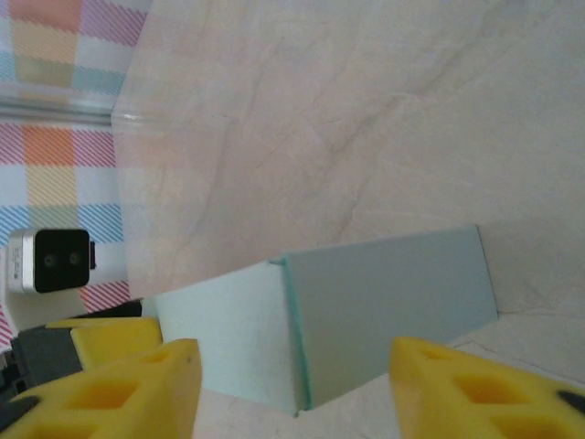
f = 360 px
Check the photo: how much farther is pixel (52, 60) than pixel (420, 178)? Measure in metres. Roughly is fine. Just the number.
0.45
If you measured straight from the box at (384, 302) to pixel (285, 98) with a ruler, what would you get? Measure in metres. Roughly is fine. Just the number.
0.19
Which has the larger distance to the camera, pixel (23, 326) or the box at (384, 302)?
pixel (23, 326)
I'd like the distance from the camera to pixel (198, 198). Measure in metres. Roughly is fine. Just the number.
0.40
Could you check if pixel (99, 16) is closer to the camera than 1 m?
Yes.
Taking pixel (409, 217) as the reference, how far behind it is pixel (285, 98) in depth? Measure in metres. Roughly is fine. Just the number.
0.08
